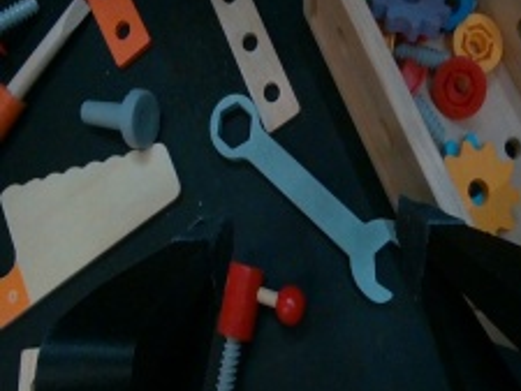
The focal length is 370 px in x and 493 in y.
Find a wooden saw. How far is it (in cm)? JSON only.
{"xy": [82, 218], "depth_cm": 25.8}
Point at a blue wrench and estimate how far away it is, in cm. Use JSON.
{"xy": [302, 183], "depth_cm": 25.5}
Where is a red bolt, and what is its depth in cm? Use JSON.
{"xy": [244, 322], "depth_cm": 22.4}
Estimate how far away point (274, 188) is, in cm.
26.0
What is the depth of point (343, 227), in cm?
24.9
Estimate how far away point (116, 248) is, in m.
0.256
